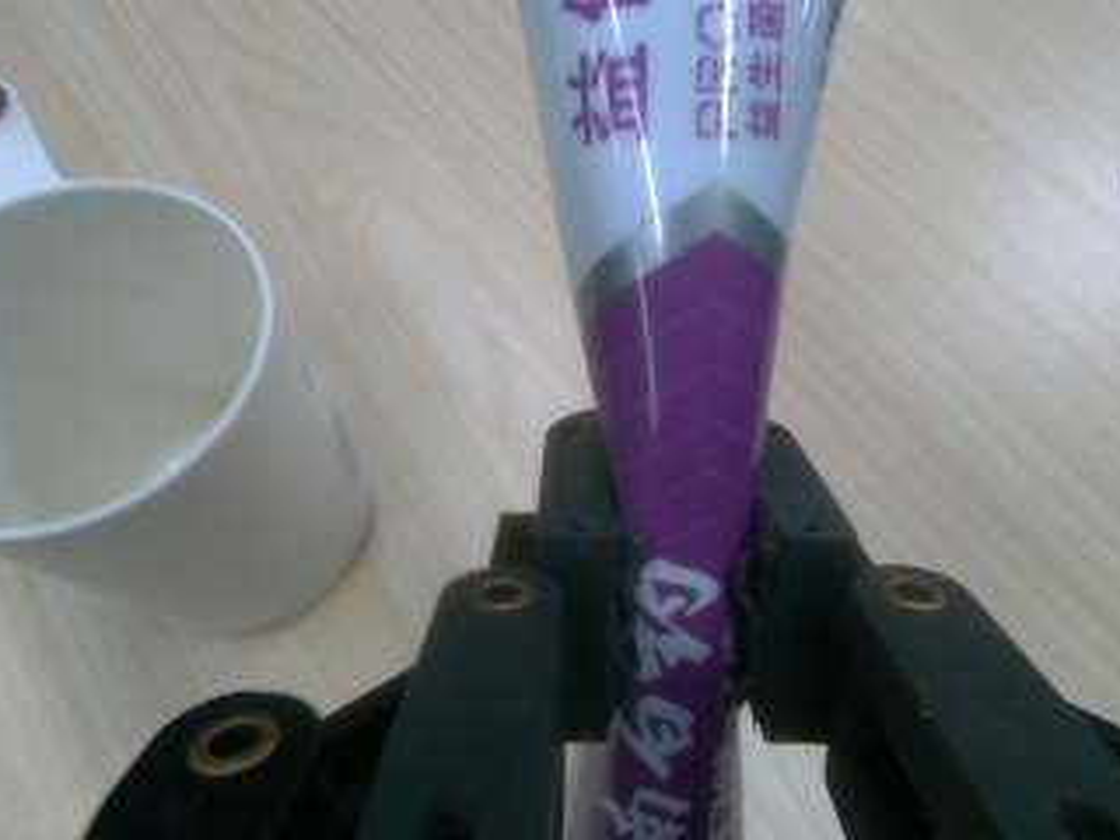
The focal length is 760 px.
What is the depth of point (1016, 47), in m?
0.332
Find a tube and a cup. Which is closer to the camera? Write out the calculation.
Tube: pixel (677, 78), depth ≈ 6.9 cm
Cup: pixel (99, 428), depth ≈ 19.9 cm
Depths: 6.9 < 19.9
Answer: tube
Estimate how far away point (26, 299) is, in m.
0.161
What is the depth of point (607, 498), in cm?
8.1
